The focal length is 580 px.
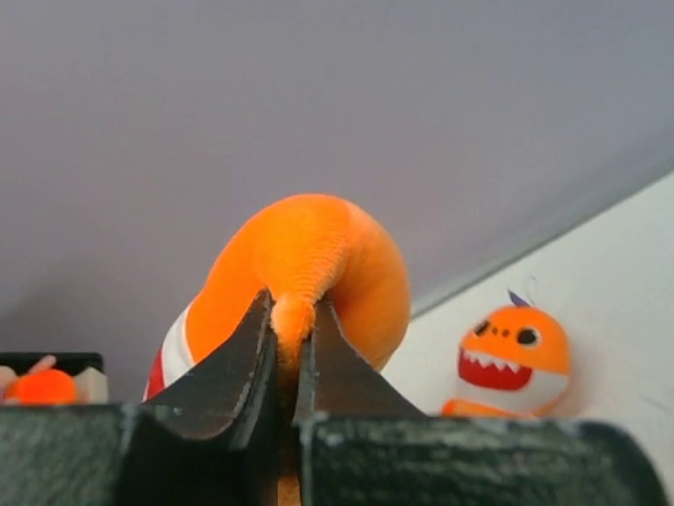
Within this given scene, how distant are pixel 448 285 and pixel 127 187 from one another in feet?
1.414

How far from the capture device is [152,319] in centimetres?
68.9

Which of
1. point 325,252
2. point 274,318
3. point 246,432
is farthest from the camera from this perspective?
point 325,252

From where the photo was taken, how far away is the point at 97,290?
0.641m

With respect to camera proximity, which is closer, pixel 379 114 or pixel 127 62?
pixel 127 62

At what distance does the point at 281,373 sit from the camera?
0.099 metres

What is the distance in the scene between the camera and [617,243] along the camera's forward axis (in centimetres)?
71.1

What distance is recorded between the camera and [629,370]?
598 millimetres

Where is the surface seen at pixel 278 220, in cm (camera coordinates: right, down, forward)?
(-1.5, -0.9, 15.1)

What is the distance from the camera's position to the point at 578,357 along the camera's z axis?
63.2 centimetres

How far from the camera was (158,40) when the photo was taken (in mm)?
509

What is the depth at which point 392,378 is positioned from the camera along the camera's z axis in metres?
0.716

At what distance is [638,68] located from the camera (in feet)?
2.267

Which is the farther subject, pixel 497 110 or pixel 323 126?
pixel 497 110

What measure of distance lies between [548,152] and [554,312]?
0.200 meters

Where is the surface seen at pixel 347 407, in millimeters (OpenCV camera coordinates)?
(1, 20, 77)

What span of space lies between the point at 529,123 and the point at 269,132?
1.041ft

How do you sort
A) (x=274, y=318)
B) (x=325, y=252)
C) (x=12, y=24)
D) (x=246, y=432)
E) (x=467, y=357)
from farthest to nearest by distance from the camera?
1. (x=467, y=357)
2. (x=12, y=24)
3. (x=325, y=252)
4. (x=274, y=318)
5. (x=246, y=432)

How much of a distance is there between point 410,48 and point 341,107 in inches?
3.62

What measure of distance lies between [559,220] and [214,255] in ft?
1.501

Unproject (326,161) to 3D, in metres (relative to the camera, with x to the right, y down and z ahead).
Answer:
(-0.012, -0.101, 0.635)

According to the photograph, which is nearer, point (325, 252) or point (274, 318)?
point (274, 318)

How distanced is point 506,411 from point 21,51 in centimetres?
54.8
